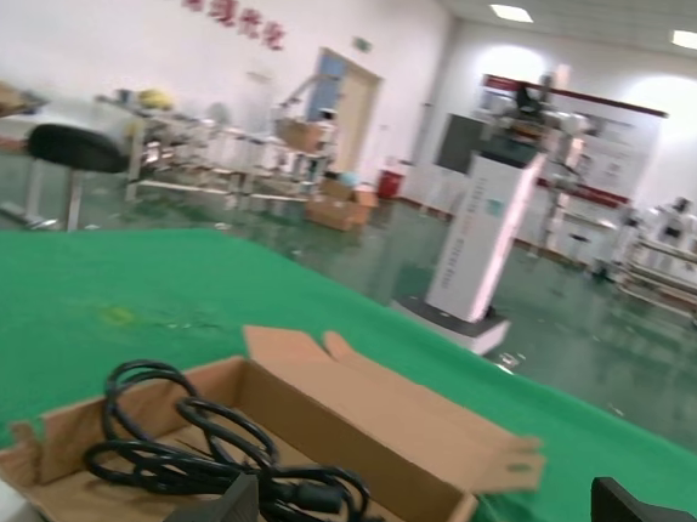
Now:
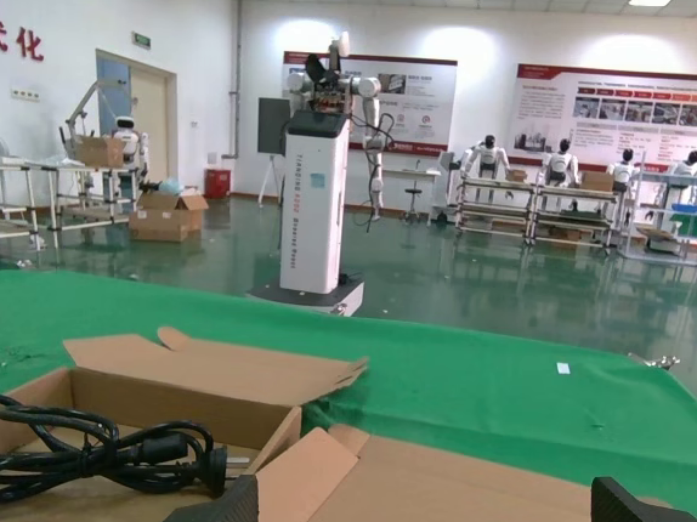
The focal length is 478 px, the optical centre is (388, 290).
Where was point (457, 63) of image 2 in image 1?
[667, 116]
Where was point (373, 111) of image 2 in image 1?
[570, 149]
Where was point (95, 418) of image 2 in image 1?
[258, 433]
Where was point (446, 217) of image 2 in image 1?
[606, 274]
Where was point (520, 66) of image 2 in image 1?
out of view
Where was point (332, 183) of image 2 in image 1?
[506, 214]
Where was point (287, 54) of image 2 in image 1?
[487, 77]
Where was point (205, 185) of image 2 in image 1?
[378, 184]
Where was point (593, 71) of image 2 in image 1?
out of view
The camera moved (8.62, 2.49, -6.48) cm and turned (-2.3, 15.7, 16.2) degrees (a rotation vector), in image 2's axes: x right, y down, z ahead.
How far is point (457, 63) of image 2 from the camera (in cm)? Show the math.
In image 1: (667, 116)
Lens distortion: small
Without the rotation = (667, 116) rotated by (2.3, -15.7, -16.2) degrees = (462, 64)
Disparity in x = 462 - 457 = 5 px, too small to triangulate
Depth by eye ≈ 625.4 cm
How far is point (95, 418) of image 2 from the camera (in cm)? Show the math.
In image 1: (258, 433)
Lens distortion: small
Without the rotation = (258, 433) rotated by (2.3, -15.7, -16.2) degrees = (156, 480)
Disparity in y = 480 - 418 = 62 px
Pixels from centre = 480 - 290 = 190 px
Depth = (focal length · move down - pixels from centre · move ahead) / disparity = (478 · 2.49 - 190 · (-6.48)) / 62 = (1190.22 - (-1231.2)) / 62 = 2421.42 / 62 = 39.1 cm
